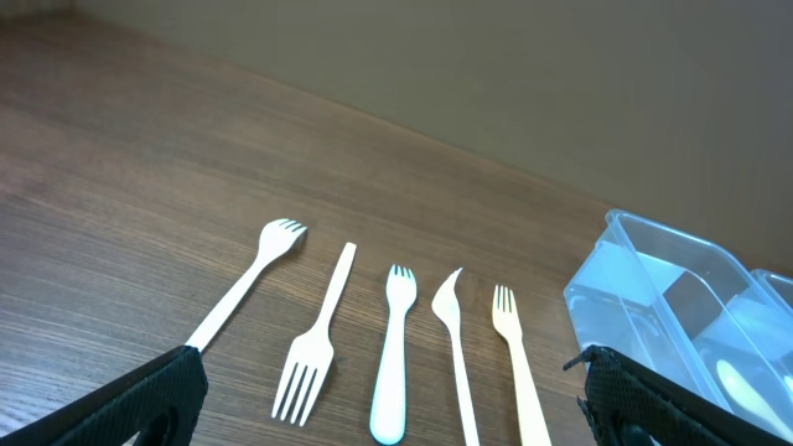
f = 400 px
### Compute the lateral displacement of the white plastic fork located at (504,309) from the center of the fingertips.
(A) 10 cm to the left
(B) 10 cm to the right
(B)

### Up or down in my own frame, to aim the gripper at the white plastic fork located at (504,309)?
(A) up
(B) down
(B)

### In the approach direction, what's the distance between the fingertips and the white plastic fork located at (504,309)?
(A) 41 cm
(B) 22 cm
(B)

